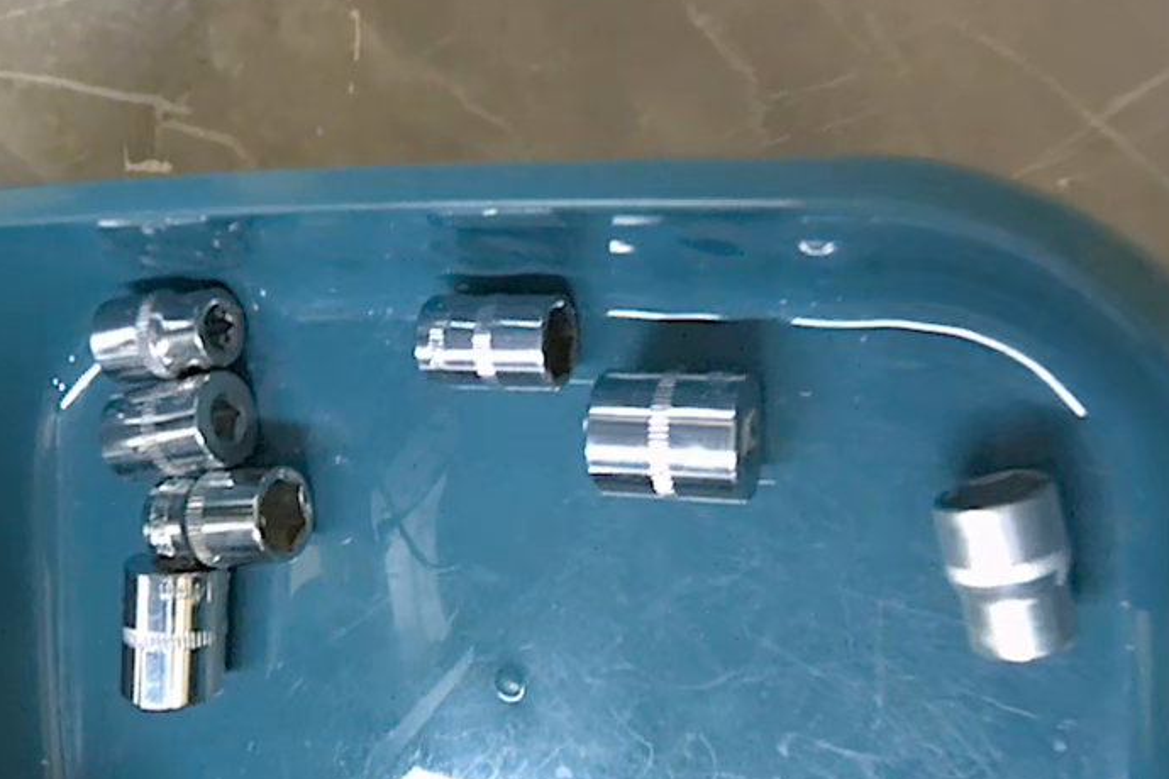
Measure the chrome socket located at 670,430 to the short socket located at 997,522, straight line. Give it in meters. Round it. Leave out the unit. 0.05
camera to the short socket located at 997,522 distance pls
Give it in meters. Round it. Leave out the unit. 0.17
What's the real length of the chrome socket located at 670,430, longest dimension, in meters? Round it. Leave out the unit. 0.03
the depth at the chrome socket located at 670,430, in meters? Round it. Leave out the unit. 0.18
